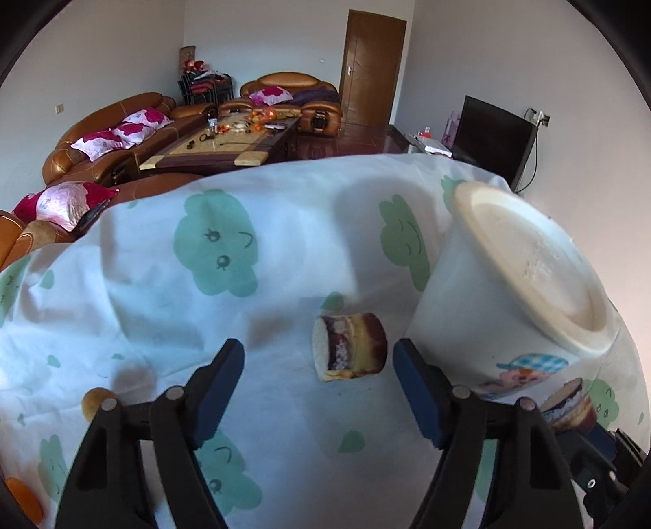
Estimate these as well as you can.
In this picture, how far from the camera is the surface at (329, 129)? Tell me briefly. The surface at (329, 129) is at a depth of 2676 mm.
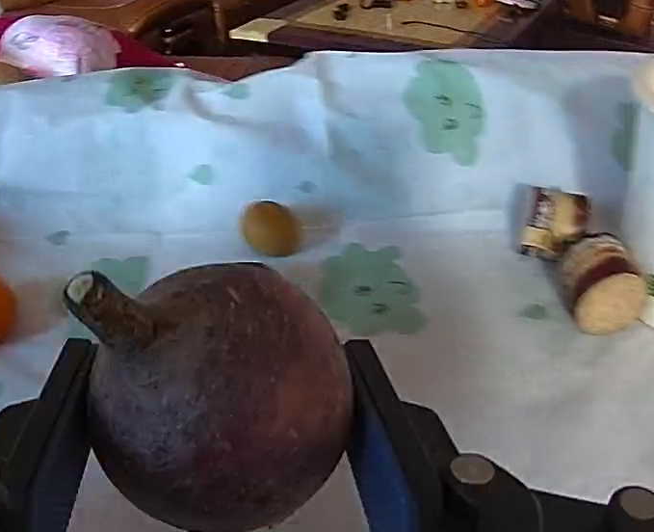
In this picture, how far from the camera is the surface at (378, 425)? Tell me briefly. The surface at (378, 425) is at a depth of 92 mm.
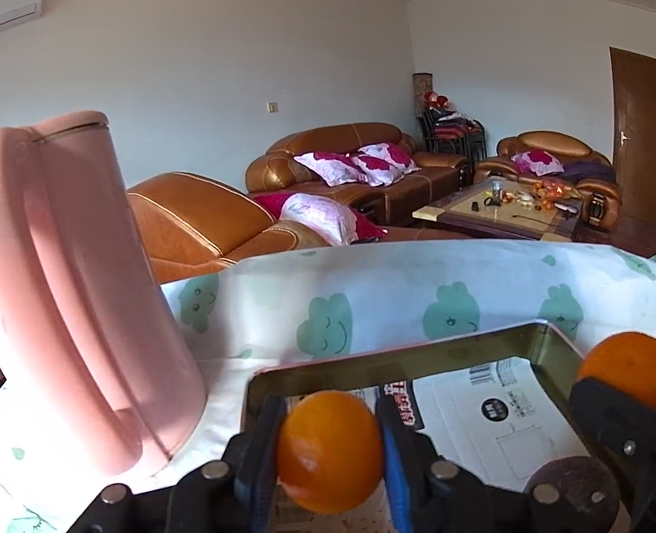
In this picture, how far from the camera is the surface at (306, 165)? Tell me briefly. The surface at (306, 165) is at a depth of 2418 mm.
